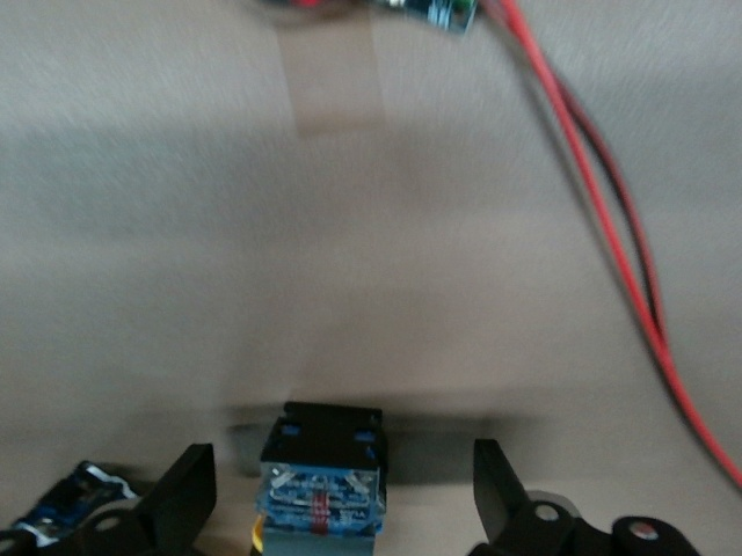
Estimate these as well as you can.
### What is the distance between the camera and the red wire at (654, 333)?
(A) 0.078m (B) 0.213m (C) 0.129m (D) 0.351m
C

